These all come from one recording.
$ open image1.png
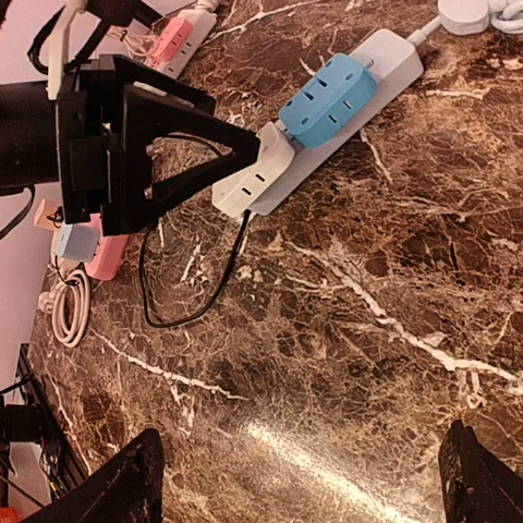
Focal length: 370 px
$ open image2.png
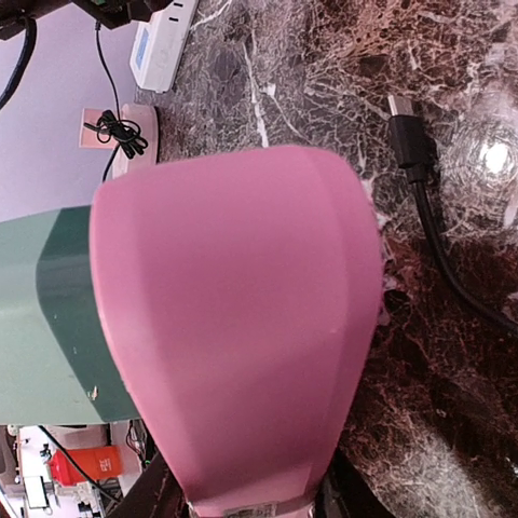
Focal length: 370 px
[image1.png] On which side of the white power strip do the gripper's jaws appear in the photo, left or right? left
